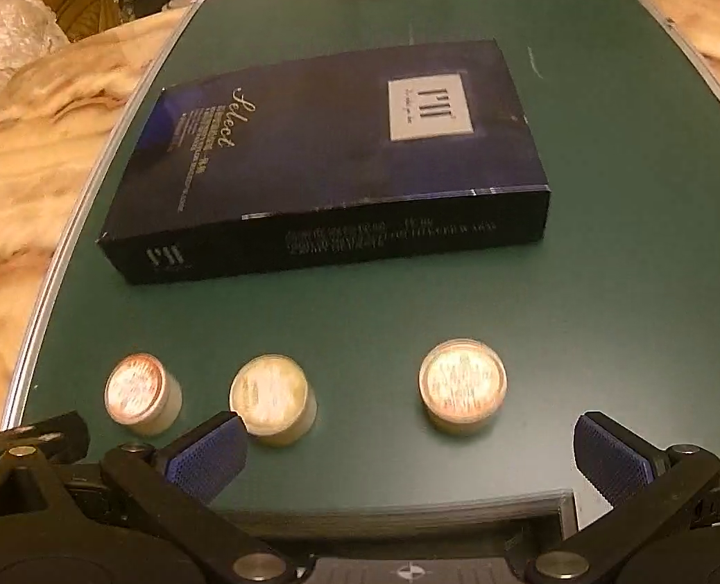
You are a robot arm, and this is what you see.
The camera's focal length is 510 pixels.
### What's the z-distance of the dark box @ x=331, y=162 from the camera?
Approx. 29.9 cm

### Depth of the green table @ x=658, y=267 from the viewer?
Approx. 27.9 cm

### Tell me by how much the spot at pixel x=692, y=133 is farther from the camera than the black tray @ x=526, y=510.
Approx. 17.0 cm

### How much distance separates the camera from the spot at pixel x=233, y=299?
Approx. 31.6 cm

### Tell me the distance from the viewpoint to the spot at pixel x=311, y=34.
Approx. 49.4 cm

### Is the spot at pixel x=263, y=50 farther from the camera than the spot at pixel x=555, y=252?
Yes

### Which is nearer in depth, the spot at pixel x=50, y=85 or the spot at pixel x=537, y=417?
The spot at pixel x=537, y=417

